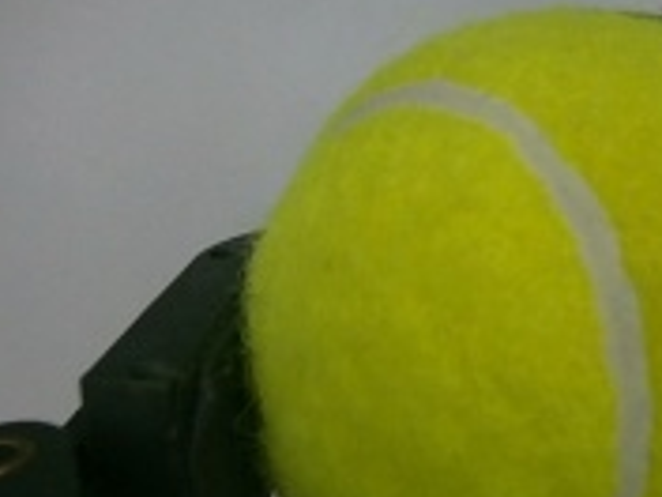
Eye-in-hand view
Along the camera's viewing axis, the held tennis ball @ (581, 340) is 0.06 metres out.
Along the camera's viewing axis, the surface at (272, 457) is 0.08 metres out.
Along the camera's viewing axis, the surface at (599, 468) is 0.06 metres out.
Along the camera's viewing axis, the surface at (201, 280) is 0.09 metres out.
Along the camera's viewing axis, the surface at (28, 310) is 0.19 metres out.
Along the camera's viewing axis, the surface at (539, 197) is 0.06 metres out.
